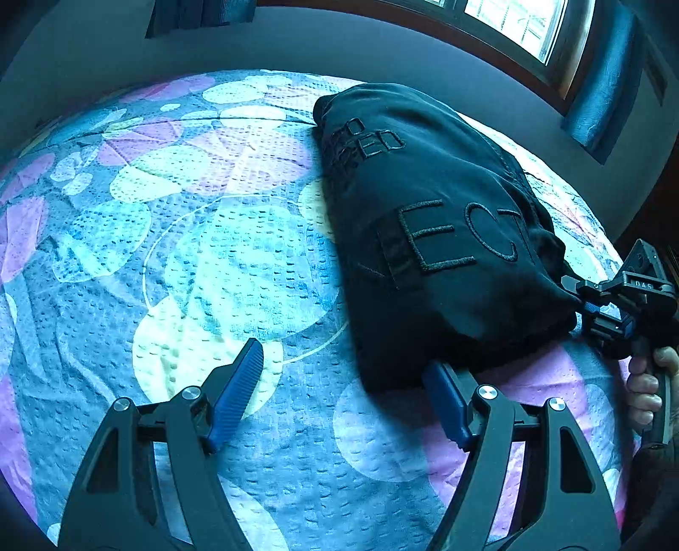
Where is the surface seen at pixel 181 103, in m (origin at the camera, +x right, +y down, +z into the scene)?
(-0.252, -0.276, 0.297)

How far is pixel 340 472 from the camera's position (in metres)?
0.09

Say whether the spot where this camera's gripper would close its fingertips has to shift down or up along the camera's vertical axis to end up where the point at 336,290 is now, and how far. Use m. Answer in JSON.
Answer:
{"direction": "up", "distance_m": 0.026}

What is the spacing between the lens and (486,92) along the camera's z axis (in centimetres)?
60.6

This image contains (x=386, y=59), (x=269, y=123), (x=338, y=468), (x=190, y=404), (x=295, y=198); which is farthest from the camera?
(x=386, y=59)

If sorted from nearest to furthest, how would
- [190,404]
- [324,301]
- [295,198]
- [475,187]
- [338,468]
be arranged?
[190,404], [338,468], [475,187], [324,301], [295,198]

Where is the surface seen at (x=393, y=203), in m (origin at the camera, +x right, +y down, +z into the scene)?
(0.026, -0.035, 0.122)

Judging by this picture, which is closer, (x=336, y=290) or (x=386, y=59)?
(x=336, y=290)

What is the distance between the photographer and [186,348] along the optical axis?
11.3 centimetres

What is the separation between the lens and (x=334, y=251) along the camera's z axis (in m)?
0.18

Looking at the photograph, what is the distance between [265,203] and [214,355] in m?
0.12

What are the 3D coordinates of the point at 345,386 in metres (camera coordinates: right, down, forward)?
(0.003, 0.054, 0.120)

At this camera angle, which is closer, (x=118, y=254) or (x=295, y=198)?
(x=118, y=254)

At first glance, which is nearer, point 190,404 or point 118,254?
point 190,404

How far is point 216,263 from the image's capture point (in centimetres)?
15.1

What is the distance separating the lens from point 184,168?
20.6 centimetres

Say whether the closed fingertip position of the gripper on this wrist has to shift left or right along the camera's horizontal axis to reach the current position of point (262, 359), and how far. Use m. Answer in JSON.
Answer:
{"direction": "left", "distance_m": 0.036}

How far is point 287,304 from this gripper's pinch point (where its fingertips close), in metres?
0.04

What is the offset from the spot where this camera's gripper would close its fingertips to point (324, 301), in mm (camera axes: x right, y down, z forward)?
(-8, -20, 20)

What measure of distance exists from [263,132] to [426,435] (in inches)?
12.89

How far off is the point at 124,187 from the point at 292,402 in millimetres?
239

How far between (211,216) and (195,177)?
0.213ft

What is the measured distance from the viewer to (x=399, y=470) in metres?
0.10

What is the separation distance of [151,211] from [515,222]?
0.25 metres

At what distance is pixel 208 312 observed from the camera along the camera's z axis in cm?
12.9

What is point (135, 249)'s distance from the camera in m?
0.14
